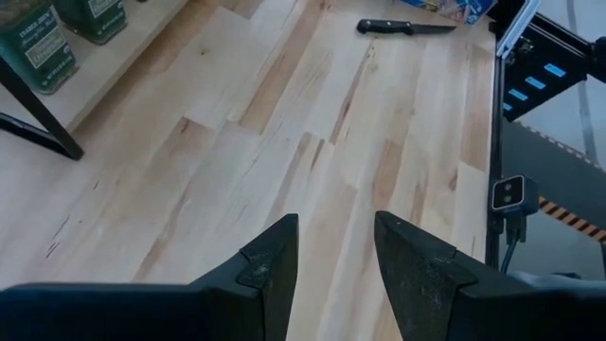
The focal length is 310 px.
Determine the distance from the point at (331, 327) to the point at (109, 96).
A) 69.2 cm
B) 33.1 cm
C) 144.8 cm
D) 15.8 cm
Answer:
B) 33.1 cm
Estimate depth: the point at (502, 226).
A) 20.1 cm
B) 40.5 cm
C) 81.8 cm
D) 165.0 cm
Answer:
B) 40.5 cm
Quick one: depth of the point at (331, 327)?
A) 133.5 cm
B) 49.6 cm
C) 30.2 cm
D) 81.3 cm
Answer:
C) 30.2 cm
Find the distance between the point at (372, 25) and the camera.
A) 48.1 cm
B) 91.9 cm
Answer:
A) 48.1 cm
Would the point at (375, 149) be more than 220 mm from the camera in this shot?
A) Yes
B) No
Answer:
A) Yes
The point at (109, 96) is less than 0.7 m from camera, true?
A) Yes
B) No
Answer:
A) Yes
